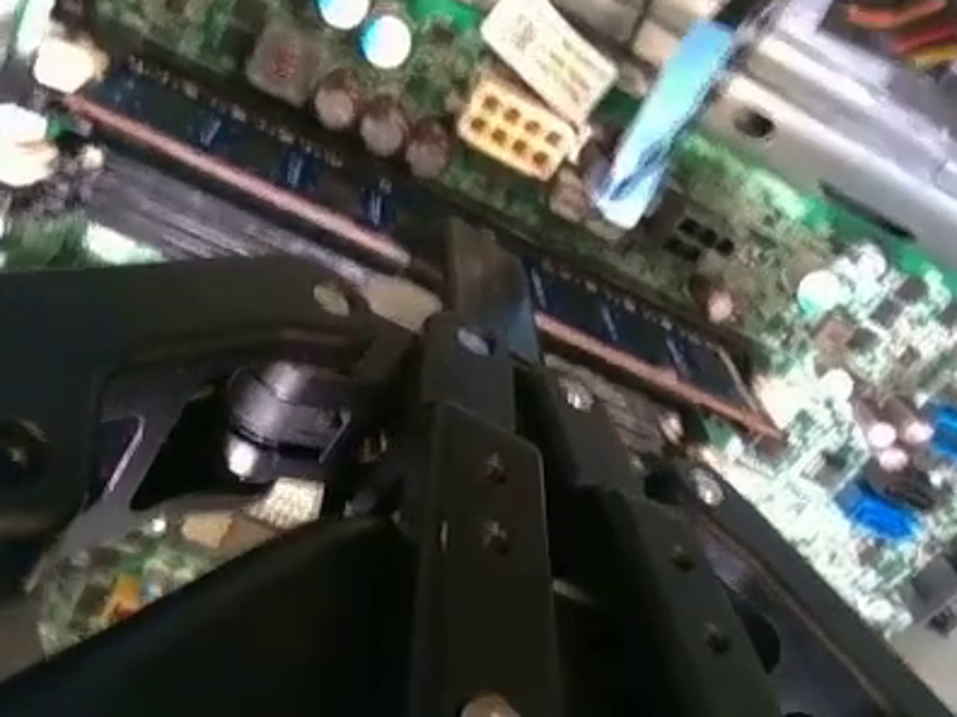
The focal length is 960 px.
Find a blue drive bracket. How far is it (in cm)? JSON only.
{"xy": [629, 184], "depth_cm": 16.0}
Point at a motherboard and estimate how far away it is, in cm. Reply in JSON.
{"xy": [225, 54], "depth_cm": 16.8}
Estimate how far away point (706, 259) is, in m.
0.189
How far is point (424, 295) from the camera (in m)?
0.134
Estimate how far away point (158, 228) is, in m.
0.180
